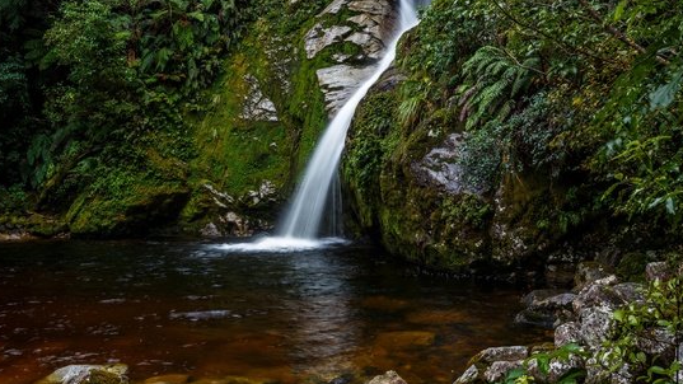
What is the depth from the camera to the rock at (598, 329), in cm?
321.7
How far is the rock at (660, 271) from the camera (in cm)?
408.4
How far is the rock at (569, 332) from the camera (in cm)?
371.3
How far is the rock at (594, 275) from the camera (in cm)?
568.9
